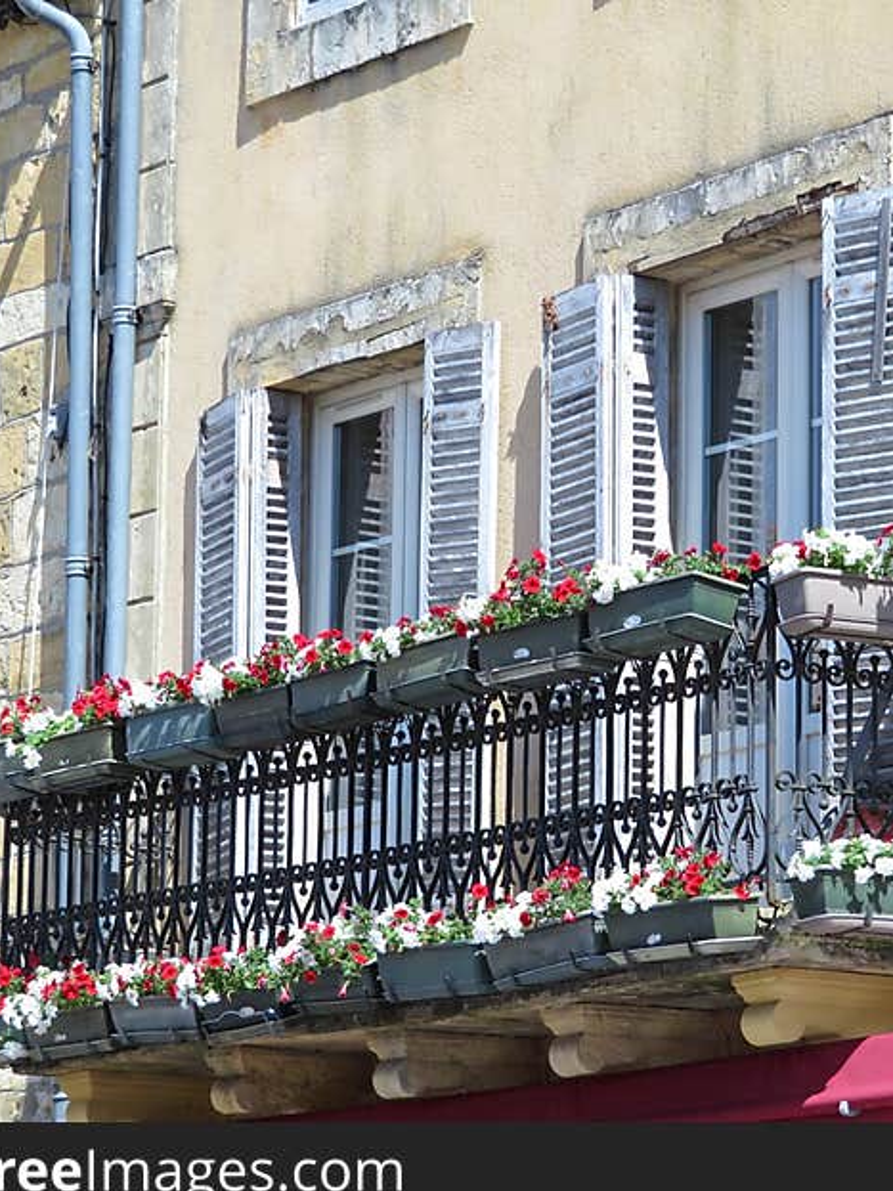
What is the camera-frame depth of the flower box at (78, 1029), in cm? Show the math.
Opposite edges: (31, 1043), (112, 1026)
True size across the view ≈ 27.2 cm
Size in the image = √((112 - 31)² + (1043 - 1026)²) = 83 px
Focal length ≈ 4520 px
Distance = focal length × true size / size in the image = 4520 × 27.2 / 83 = 1481.3 cm
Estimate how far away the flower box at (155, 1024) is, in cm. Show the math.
Opposite edges: (112, 1025), (197, 1016)
True size across the view ≈ 27.7 cm
Size in the image = √((197 - 112)² + (1025 - 1016)²) = 85 px
Distance = focal length × true size / size in the image = 4520 × 27.7 / 85 = 1473.0 cm
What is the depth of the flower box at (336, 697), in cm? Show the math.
Opposite edges: (289, 712), (374, 691)
True size across the view ≈ 27.1 cm
Size in the image = √((374 - 289)² + (712 - 691)²) = 88 px
Distance = focal length × true size / size in the image = 4520 × 27.1 / 88 = 1392.0 cm
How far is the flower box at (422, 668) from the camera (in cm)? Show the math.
Opposite edges: (376, 693), (473, 670)
True size across the view ≈ 30.3 cm
Size in the image = √((473 - 376)² + (693 - 670)²) = 100 px
Distance = focal length × true size / size in the image = 4520 × 30.3 / 100 = 1369.6 cm
